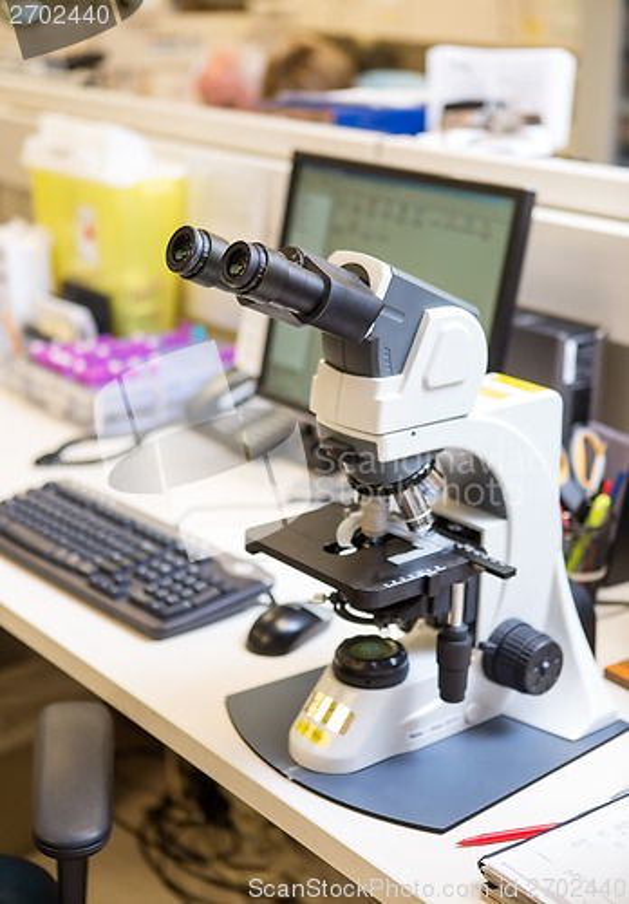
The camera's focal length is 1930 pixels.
Input: How long would the yellow sharps container be if I held it up to a ruler, in feet?
Output: Around 1.1 feet.
Input: How broad is the microscope, in feet?
Output: Around 0.9 feet.
Input: Any idea how wide the yellow sharps container is, in feet?
Output: Around 0.7 feet.
Input: The yellow sharps container and the computer monitor: which is further from the camera?
Output: The yellow sharps container.
